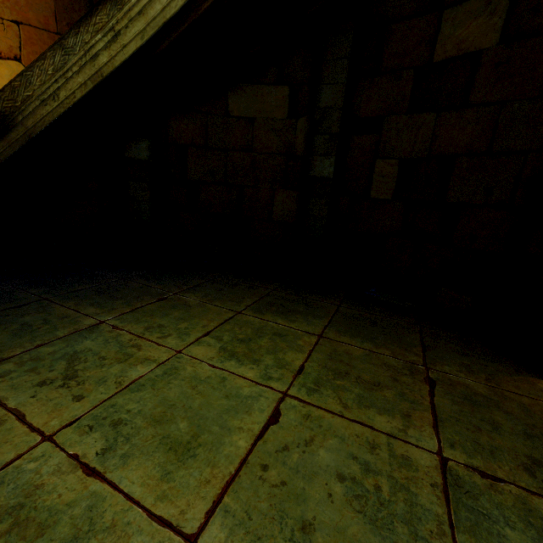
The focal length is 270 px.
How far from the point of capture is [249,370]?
248 cm

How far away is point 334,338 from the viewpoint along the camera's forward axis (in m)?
3.19

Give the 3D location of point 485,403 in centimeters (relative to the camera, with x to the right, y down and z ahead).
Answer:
(185, 114, 234)

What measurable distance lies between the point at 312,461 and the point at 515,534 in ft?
3.45

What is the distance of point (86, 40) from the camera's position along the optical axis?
7.63ft

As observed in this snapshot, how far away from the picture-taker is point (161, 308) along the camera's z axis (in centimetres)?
355

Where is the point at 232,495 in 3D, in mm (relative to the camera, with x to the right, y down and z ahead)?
(-206, 1197, 1448)

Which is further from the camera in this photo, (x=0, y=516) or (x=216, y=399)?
(x=216, y=399)

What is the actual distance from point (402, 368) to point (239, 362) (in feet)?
5.35

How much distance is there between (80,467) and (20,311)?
2515 millimetres

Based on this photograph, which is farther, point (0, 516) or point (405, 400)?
point (405, 400)

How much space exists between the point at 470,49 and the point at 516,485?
4.76m

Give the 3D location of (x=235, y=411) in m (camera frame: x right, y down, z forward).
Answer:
(-0.27, 1.03, 2.00)

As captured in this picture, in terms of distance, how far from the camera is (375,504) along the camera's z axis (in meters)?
1.47

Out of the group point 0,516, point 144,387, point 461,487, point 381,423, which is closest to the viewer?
point 0,516

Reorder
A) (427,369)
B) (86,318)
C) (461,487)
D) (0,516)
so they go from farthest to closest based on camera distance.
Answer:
(86,318) → (427,369) → (461,487) → (0,516)

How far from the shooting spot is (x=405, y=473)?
1661 millimetres

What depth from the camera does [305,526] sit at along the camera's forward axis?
1.34 metres

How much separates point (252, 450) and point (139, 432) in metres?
0.74

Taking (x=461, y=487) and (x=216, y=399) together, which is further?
(x=216, y=399)

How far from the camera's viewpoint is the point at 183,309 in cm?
359

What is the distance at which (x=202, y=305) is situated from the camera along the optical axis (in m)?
3.75

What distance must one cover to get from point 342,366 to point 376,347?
643 mm
